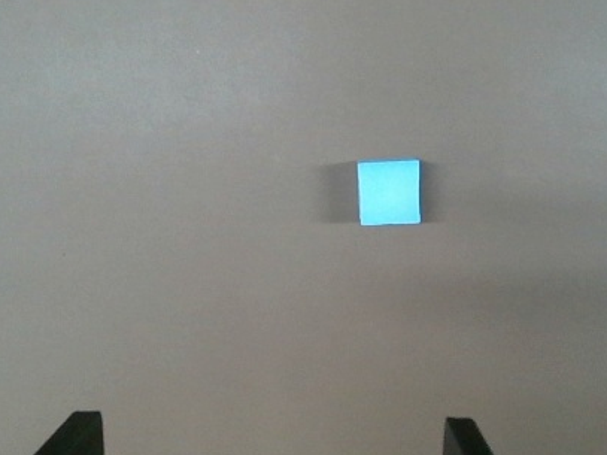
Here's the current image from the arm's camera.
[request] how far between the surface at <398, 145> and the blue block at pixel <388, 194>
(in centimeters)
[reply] 7.8 centimeters.
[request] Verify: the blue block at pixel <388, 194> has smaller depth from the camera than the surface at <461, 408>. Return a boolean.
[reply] True
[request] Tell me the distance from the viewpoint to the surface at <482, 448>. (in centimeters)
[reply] 13.3 centimeters.
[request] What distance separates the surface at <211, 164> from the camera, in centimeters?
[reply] 63.1 centimeters.
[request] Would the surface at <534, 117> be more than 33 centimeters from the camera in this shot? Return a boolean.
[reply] True
